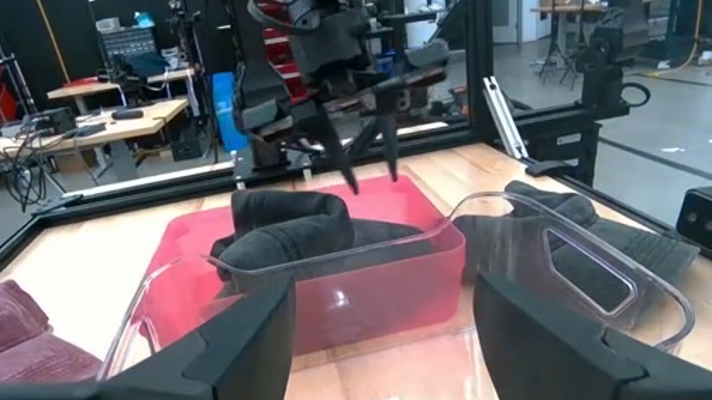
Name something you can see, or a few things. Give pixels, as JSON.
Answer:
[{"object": "clear container", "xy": [554, 261]}]

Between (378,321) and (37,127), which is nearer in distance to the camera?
(378,321)

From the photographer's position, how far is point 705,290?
0.38 metres

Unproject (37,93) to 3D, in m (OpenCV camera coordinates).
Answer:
(-2.504, -0.835, 3.529)

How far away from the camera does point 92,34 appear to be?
11.376 feet

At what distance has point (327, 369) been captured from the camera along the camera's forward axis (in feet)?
1.13

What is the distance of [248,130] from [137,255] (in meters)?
0.29

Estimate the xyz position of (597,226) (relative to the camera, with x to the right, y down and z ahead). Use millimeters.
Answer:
(223, 24, 425)

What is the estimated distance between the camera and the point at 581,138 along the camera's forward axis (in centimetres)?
77.6

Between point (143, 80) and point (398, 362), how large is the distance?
338.7cm

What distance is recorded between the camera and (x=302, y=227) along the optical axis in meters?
0.37

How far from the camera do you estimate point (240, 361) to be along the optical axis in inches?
2.65

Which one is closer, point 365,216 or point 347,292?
point 347,292

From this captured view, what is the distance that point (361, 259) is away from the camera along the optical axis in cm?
34.3

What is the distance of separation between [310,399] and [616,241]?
0.28 meters

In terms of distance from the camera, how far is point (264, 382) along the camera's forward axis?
3.08 inches

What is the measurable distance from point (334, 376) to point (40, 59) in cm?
413.6

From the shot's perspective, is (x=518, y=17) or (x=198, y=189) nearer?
(x=198, y=189)
